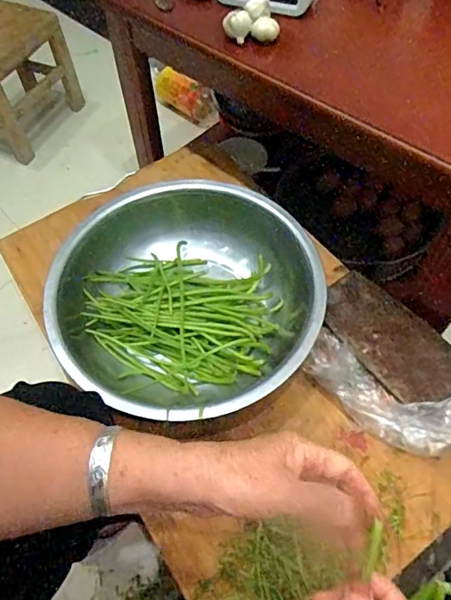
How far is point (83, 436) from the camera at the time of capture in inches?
13.32

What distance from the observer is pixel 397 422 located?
0.558 meters

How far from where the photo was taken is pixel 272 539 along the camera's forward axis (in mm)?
506

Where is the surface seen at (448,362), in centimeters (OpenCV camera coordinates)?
(27.3, 7.6, 61.8)

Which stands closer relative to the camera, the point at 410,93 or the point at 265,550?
the point at 265,550

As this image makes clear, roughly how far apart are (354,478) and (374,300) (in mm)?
373

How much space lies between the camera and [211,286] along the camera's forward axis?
2.170 feet

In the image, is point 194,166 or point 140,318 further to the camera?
point 194,166

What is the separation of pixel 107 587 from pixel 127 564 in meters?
0.039

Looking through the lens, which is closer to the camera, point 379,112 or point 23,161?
point 379,112

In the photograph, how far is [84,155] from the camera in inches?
46.61

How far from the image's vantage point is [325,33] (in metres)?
0.685

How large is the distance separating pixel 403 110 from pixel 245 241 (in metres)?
0.362

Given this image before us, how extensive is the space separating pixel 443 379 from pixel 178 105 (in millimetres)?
926

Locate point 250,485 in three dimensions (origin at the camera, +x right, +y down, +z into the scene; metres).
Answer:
(0.015, 0.113, 0.303)

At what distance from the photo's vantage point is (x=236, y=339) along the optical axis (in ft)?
2.034

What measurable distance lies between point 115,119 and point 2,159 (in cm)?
31.7

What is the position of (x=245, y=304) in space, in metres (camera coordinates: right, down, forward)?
(0.026, 0.005, 0.644)

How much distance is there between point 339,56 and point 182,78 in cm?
55.6

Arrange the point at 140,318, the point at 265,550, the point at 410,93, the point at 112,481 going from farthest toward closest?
the point at 410,93
the point at 140,318
the point at 265,550
the point at 112,481

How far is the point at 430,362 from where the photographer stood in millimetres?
619

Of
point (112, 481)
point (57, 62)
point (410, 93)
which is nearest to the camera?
point (112, 481)

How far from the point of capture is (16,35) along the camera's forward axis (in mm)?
1055
